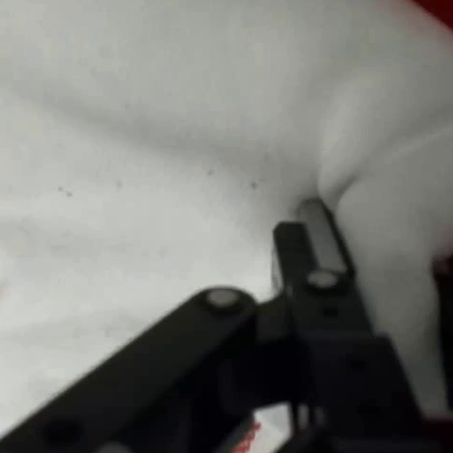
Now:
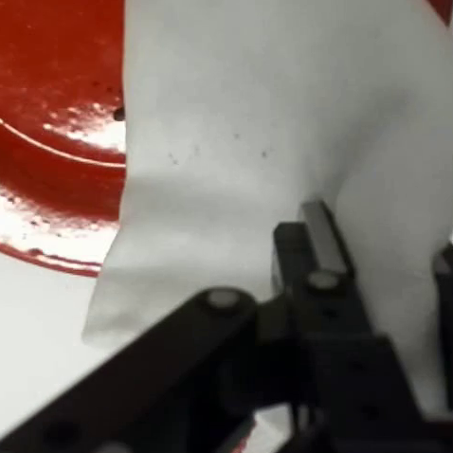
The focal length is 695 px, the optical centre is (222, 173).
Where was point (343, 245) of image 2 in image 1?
on the gripper
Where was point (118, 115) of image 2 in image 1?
hidden
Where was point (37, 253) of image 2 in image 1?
hidden
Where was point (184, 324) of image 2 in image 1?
on the gripper
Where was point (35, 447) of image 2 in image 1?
on the gripper
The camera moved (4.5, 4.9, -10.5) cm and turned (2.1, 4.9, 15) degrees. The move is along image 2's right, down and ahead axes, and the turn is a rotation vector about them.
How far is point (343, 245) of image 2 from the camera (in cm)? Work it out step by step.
Match in image 1: it moves with the camera, so can't triangulate
Depth: about 14.5 cm
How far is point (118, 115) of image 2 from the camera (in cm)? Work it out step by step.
Match in image 1: hidden, so can't triangulate
Depth: about 30.9 cm
